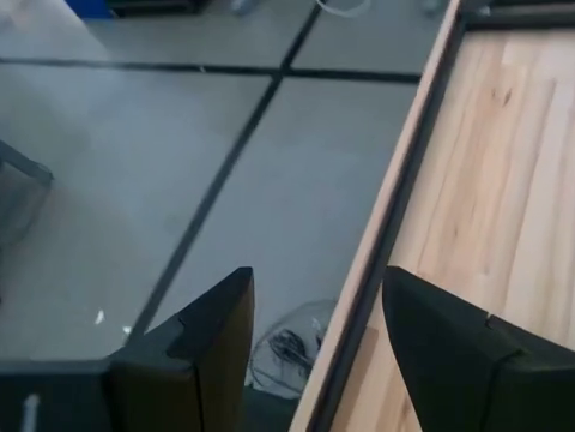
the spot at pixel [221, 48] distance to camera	2388 mm.
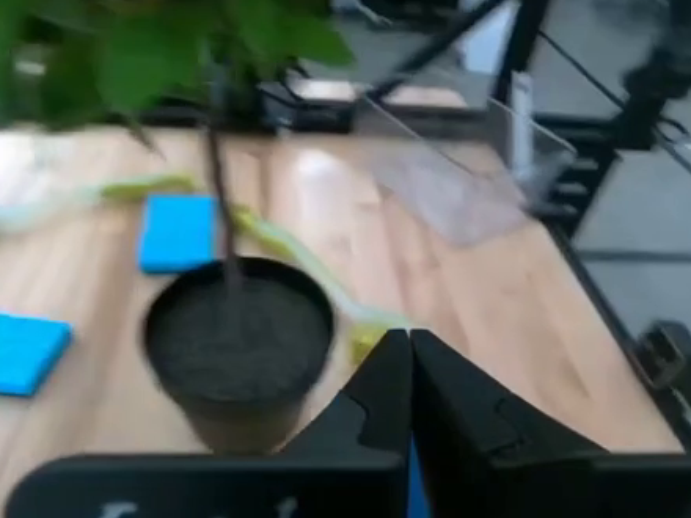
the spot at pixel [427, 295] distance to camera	494 mm.
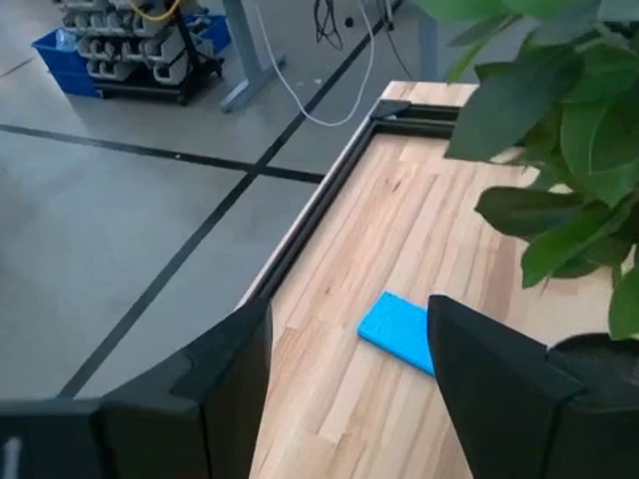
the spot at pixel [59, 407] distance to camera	35 mm.
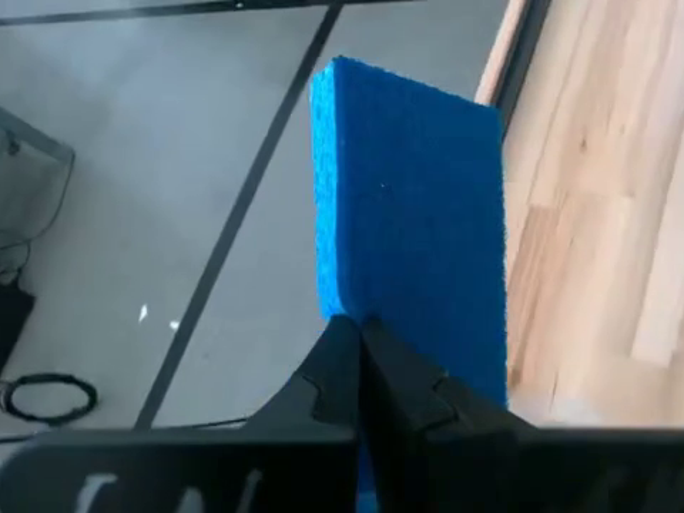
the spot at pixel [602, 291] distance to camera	356 mm.
